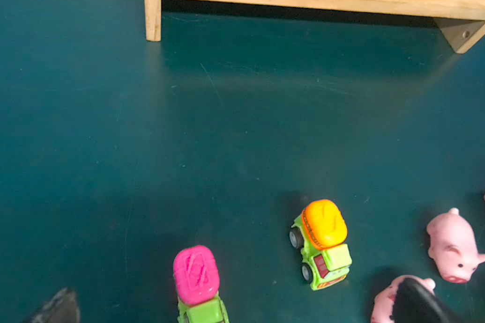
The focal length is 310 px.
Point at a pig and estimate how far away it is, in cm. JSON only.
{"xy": [457, 258], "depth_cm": 23.6}
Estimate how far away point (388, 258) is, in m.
0.25
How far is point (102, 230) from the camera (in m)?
0.22
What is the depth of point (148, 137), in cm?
26.0
